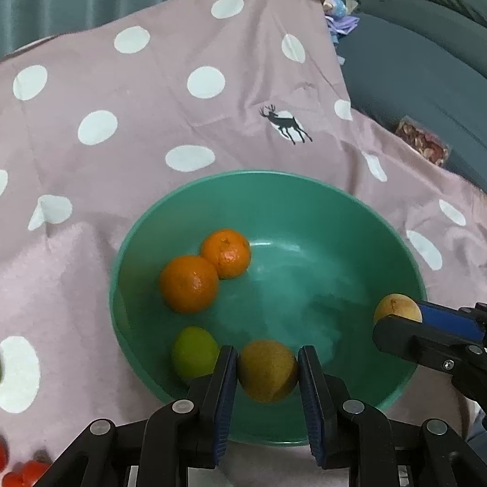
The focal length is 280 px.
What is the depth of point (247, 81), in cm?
40.3
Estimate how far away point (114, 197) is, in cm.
28.2
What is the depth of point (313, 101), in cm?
45.6
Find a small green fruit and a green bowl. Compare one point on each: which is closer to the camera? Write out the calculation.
Small green fruit: pixel (194, 355), depth ≈ 17.3 cm
Green bowl: pixel (325, 261), depth ≈ 26.2 cm
Compare the depths: 17.3 < 26.2
Closer to the camera: small green fruit
